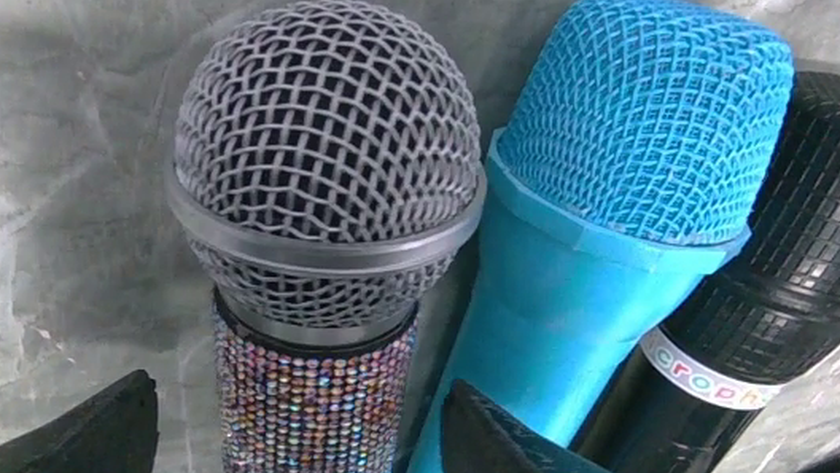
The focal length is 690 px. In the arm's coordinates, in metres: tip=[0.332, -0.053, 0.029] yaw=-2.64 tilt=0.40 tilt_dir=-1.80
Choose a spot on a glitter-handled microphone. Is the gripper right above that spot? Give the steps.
Glitter-handled microphone: pixel (315, 383)
Where the gripper would land: (299, 387)
Gap right in the picture ≈ -0.004 m
Gap up in the picture ≈ 0.025 m
Picture right, in the arm's axes = (cos(yaw), sin(yaw)) = (cos(-2.64), sin(-2.64)) = (-0.877, -0.481)
Picture up, in the arm's axes = (-sin(yaw), cos(yaw)) = (0.481, -0.877)
Move = gap right × picture right + gap up × picture up = -0.004 × (-0.877, -0.481) + 0.025 × (0.481, -0.877) = (0.016, -0.020) m
New position = tip + move = (0.332, -0.053) + (0.016, -0.020) = (0.348, -0.073) m
Distance to move = √(0.016² + (-0.020)²) = 0.026 m
Lined up (within 0.02 m)? 0.026 ≥ 0.02, so no
